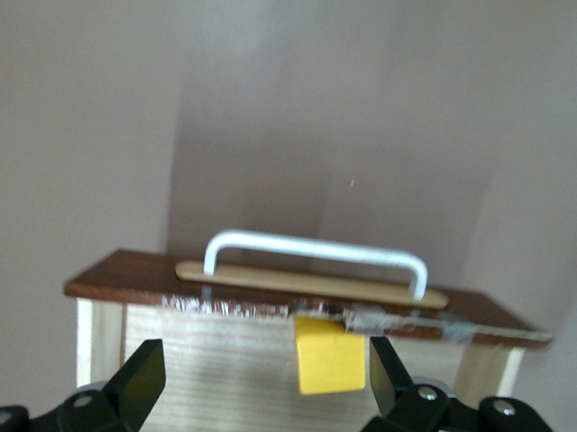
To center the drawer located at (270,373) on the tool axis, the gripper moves 0.5 cm to the left and 9.5 cm down.
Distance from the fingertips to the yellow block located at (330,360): 10.1 cm.
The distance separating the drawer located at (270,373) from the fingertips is 16.4 cm.
